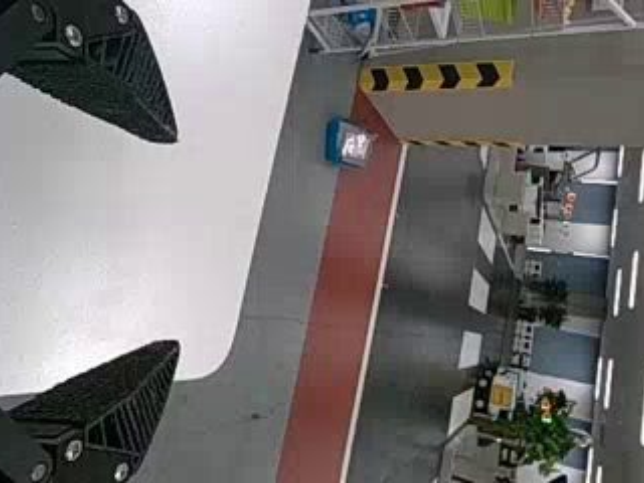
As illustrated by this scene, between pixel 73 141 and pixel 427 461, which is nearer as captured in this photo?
pixel 73 141

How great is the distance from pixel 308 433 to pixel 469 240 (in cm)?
398.4

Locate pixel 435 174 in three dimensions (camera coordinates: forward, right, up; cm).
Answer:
(398.1, 105.4, 62.2)

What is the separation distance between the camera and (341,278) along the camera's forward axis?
252.2cm

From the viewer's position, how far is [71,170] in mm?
281

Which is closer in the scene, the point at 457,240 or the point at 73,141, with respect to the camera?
the point at 73,141

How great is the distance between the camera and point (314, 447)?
8.075 feet

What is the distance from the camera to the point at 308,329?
225.4 cm

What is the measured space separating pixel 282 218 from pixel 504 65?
49.81 inches

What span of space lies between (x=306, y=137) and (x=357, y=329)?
133.2cm

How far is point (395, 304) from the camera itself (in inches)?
134.00

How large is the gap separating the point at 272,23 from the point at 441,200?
4.03 m

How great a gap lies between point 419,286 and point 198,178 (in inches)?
144.99

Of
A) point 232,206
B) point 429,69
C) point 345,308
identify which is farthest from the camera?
point 345,308

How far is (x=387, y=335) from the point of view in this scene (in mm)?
3326

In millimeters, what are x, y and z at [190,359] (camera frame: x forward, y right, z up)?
(385, -114, -102)

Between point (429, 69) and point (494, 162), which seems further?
point (494, 162)

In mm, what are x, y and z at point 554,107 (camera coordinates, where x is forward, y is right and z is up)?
(2159, 1192, 686)

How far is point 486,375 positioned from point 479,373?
0.43 metres

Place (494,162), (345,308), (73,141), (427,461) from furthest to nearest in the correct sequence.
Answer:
(494,162) → (427,461) → (345,308) → (73,141)

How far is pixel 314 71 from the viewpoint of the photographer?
2.00m

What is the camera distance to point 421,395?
4.36 meters

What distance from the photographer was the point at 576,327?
1088.1cm
